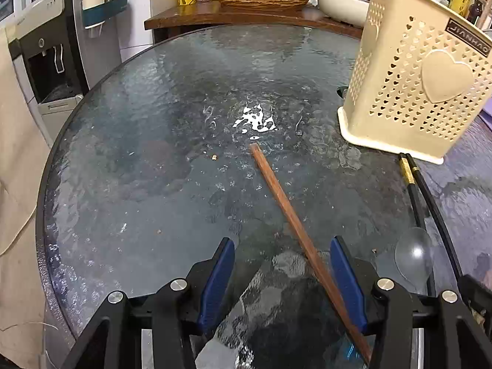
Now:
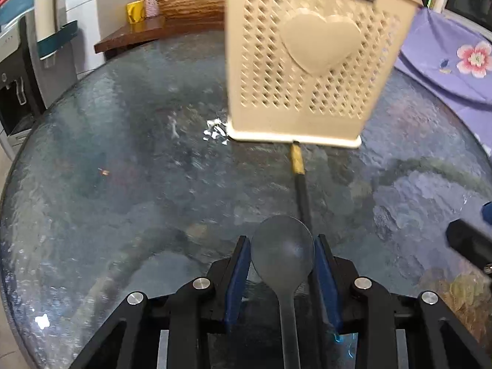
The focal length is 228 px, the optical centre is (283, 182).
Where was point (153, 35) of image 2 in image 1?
[210, 19]
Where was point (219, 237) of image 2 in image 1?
[357, 235]
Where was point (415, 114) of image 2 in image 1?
[471, 138]
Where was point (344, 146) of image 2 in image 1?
[431, 162]
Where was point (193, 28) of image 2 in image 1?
[254, 19]
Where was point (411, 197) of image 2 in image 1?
[476, 212]
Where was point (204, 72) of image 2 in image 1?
[292, 68]
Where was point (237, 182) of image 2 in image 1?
[361, 186]
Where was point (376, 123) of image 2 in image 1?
hidden
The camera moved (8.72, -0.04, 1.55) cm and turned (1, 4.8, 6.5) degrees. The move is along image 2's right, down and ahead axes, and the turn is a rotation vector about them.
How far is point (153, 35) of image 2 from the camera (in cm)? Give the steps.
Same point in image 1: (210, 19)
Lens distortion: too large to triangulate
Depth ~ 53.1 cm
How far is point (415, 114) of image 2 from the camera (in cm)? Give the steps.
Same point in image 1: (471, 138)
Lens distortion: too large to triangulate
Depth ~ 30.8 cm
